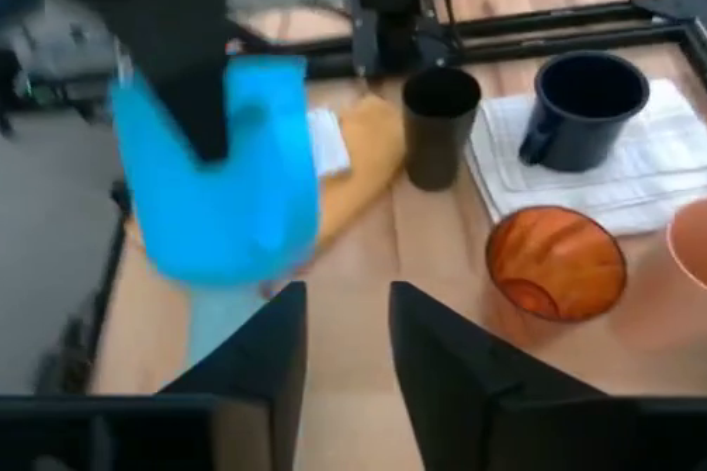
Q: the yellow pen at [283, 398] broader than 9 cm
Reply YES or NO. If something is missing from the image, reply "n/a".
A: n/a
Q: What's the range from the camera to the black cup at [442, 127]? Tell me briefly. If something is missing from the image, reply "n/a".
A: 43.2 cm from the camera.
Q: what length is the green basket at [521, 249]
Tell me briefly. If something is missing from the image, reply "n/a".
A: n/a
